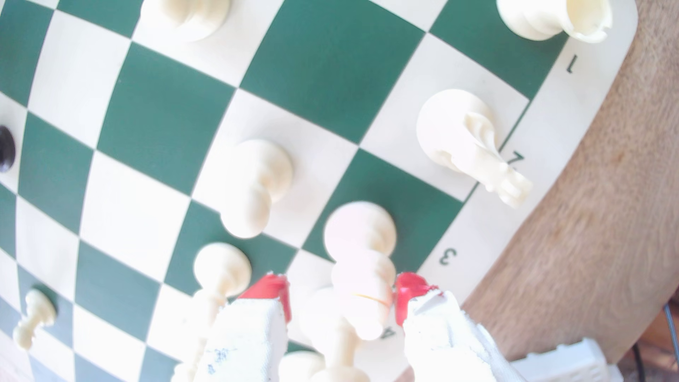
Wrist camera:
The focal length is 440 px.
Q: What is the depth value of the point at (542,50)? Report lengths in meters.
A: approx. 0.11 meters
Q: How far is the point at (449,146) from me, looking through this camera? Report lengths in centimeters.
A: approx. 10 centimeters
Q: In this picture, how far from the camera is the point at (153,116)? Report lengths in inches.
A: approx. 4 inches
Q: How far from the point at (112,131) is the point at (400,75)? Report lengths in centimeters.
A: approx. 9 centimeters
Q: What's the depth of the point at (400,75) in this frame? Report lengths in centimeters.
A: approx. 11 centimeters
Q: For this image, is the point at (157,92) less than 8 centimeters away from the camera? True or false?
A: false
